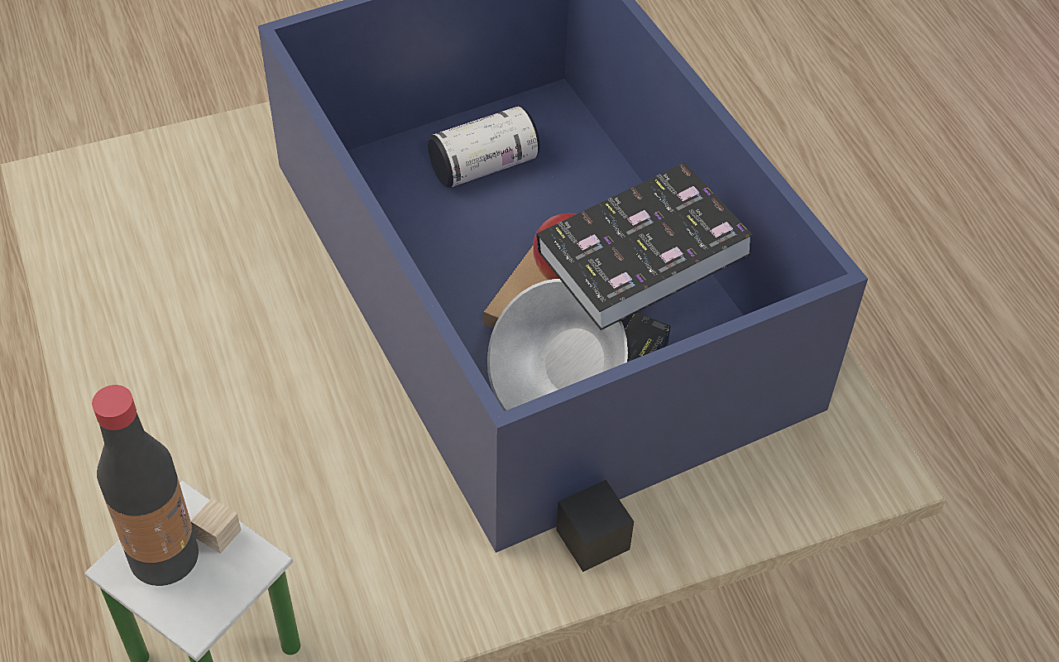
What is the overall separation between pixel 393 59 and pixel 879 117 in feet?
4.323

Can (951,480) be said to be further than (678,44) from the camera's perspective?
No

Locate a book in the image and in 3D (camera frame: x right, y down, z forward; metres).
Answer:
(644, 245), at (0.116, -0.087, 1.526)

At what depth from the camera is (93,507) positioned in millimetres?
1532

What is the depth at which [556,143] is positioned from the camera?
1868 millimetres

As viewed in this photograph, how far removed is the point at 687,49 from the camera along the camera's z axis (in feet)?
9.567

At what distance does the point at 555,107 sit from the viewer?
6.257ft

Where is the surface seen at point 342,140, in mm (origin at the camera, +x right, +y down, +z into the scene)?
(-228, -233, 1835)

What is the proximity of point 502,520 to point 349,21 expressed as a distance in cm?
61.1

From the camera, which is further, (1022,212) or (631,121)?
(1022,212)

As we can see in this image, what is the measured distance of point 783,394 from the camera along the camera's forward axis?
1552 mm

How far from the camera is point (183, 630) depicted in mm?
1268

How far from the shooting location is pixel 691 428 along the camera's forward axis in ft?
4.958

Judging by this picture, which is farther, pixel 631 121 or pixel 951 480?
pixel 951 480

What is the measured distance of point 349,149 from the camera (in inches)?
72.92

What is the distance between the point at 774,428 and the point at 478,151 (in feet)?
1.587

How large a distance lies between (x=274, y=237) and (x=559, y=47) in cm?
43.8

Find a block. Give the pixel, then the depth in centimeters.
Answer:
(594, 525), 146.9 centimeters

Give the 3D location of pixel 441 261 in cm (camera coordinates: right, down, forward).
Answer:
(-10.2, -8.0, 174.3)
